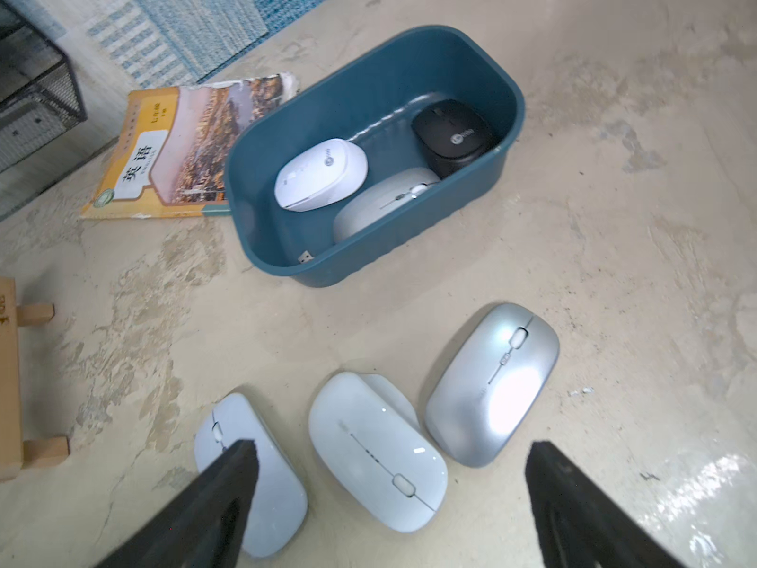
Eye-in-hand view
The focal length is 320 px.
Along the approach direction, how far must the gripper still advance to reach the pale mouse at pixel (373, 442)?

Around 7.6 cm.

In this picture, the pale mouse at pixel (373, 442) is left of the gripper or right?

Left.

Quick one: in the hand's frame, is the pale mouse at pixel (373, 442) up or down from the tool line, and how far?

Down 9.5 cm.

